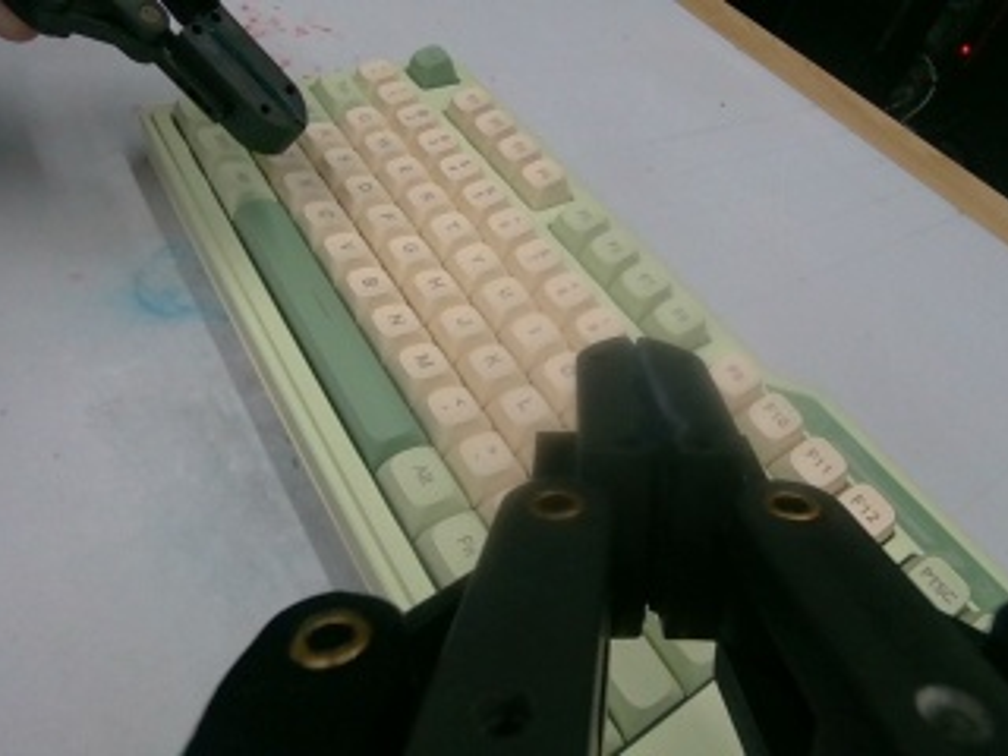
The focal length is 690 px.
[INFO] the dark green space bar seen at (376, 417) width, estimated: 1.7 cm.
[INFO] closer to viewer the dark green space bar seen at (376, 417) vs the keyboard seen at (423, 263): The dark green space bar.
